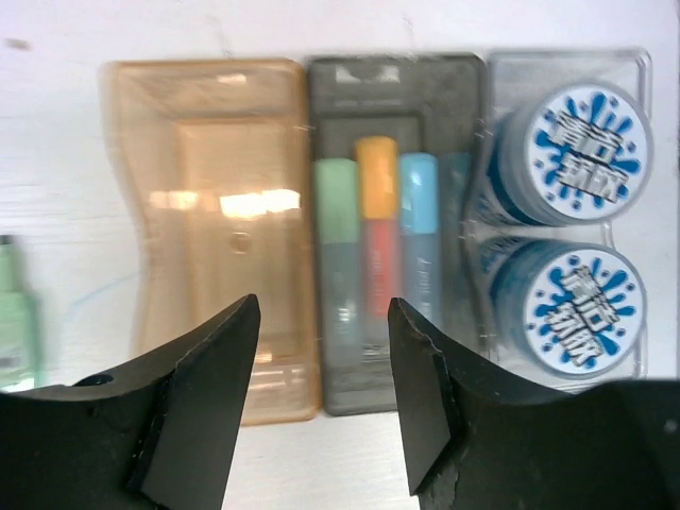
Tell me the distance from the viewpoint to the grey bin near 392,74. 182 mm
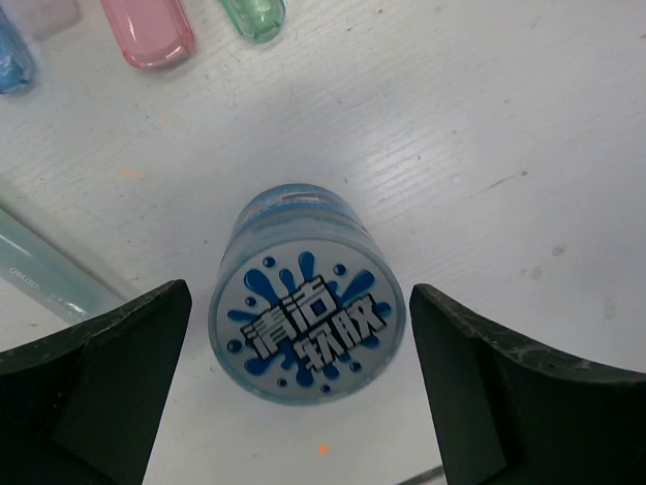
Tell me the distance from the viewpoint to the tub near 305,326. 130 mm
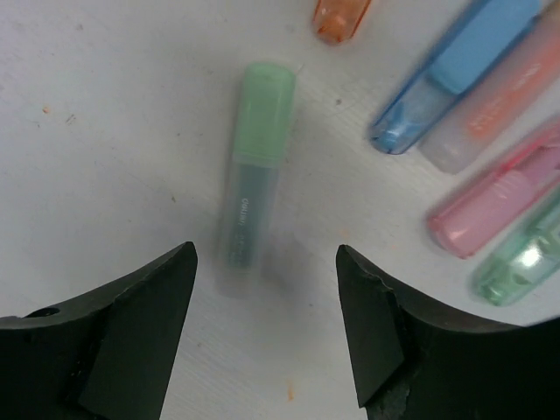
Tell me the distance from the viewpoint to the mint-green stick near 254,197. 169 mm
